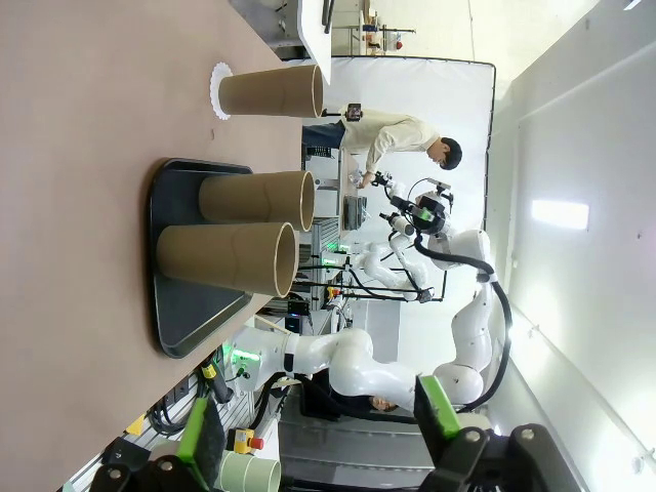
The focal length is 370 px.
the coaster at (217, 92) camera distance - 1.8 ft.
shallower of the spot at pixel (537, 397) and the spot at pixel (152, 383) - The spot at pixel (152, 383).
nearer to lens (the spot at pixel (517, 179) / the spot at pixel (552, 211)) - The spot at pixel (552, 211).
closer to viewer the spot at pixel (552, 236) vs the spot at pixel (621, 277) - The spot at pixel (621, 277).
the spot at pixel (393, 57) z-depth - 10.3 ft.
